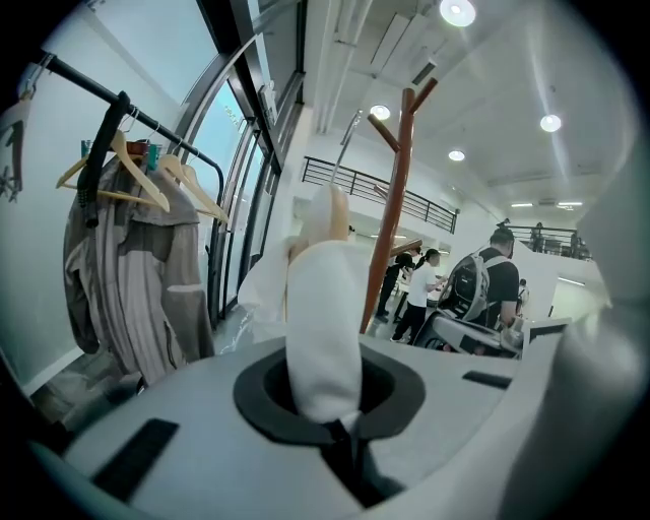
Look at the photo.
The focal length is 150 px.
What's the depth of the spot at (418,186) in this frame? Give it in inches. 181.5 in.
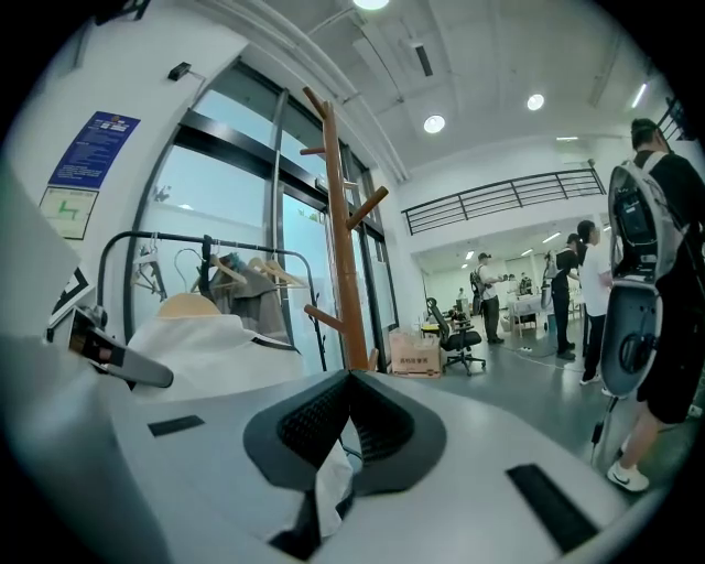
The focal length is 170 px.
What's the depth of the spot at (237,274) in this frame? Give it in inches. 21.9 in.
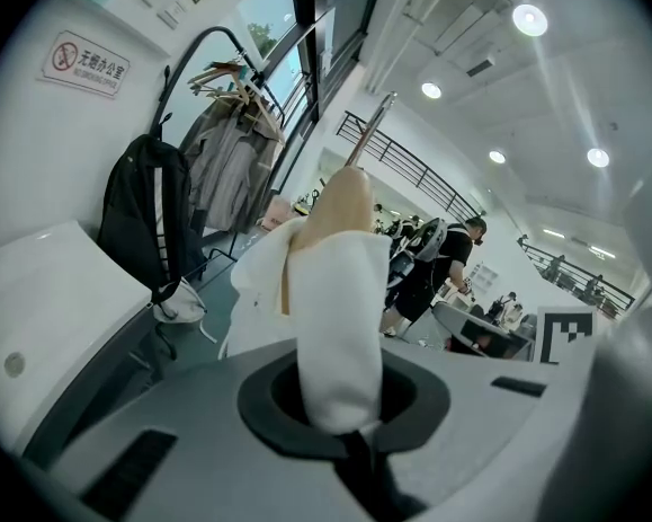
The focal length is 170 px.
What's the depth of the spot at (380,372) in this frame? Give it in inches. 2.7 in.
